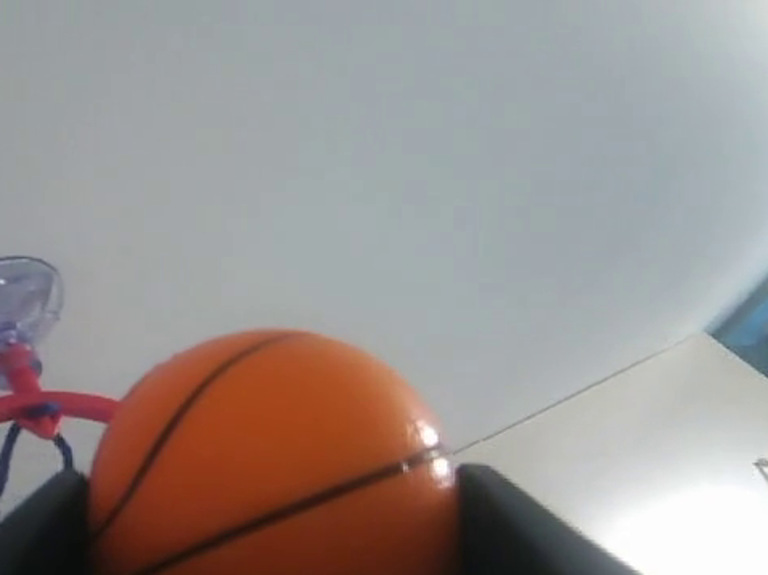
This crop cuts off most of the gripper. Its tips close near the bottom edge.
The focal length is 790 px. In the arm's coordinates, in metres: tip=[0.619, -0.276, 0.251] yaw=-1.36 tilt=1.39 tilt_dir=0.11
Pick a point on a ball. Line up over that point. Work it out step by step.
Ball: pixel (273, 532)
Spot straight below the gripper: (281, 560)
Error right in the image ≈ -0.010 m
Error up in the image ≈ -0.011 m (as if seen from straight overhead; perspective puts the point's pixel above the landing spot)
Image right, in the arm's axes = (cos(yaw), sin(yaw)) = (cos(-1.36), sin(-1.36)) = (0.209, -0.978)
Image up, in the arm's axes = (-sin(yaw), cos(yaw)) = (0.978, 0.209)
Move = error right × image right + error up × image up = -0.010 × (0.209, -0.978) + (-0.011) × (0.978, 0.209) = (-0.013, 0.007) m
Goal = tip + move = (0.619, -0.276) + (-0.013, 0.007) = (0.606, -0.269) m
Distance to move = √((-0.013)² + 0.007²) = 0.015 m
Lined up before moving (within 0.02 m)? 0.015 < 0.02, so yes
